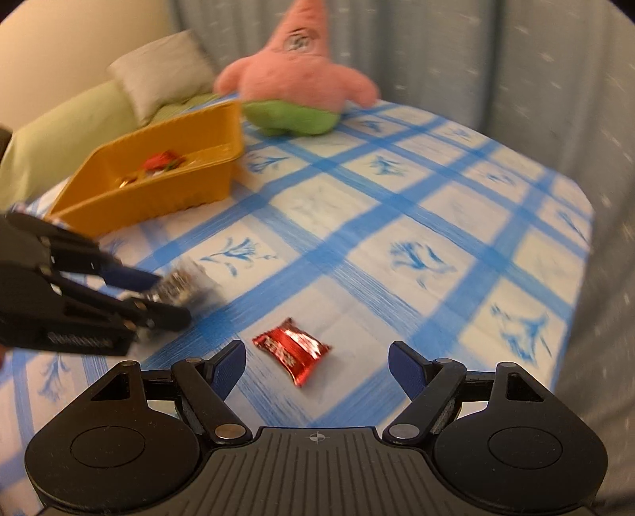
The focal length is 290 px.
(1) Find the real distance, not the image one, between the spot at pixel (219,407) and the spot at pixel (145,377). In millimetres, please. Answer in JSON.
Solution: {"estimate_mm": 33}
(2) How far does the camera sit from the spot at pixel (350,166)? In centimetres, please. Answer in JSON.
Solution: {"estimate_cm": 36.2}
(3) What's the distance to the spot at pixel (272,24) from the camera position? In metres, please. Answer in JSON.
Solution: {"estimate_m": 0.698}
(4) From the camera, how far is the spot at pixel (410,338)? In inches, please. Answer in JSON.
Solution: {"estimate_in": 8.0}
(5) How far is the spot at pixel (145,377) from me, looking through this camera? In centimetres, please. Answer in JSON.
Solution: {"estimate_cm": 7.9}
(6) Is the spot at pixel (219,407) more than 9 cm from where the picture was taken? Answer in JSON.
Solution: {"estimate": false}
